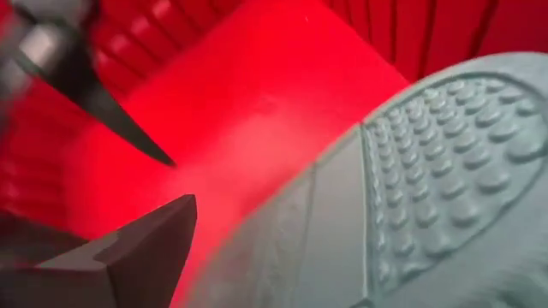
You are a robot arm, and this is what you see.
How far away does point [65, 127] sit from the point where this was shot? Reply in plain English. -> Point [65, 127] has a depth from the camera of 14.3 in.
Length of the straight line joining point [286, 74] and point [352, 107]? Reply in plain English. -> distance from point [286, 74] to point [352, 107] is roughly 3.2 in
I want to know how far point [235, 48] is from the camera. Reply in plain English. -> Looking through the camera, point [235, 48] is about 12.8 in away.
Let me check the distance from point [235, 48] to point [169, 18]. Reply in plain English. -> The straight-line distance between point [235, 48] and point [169, 18] is 3.2 in.
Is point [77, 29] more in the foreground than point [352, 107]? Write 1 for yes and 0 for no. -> 1
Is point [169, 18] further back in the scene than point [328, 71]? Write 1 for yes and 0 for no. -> 1
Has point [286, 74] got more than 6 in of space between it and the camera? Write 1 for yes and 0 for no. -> 1
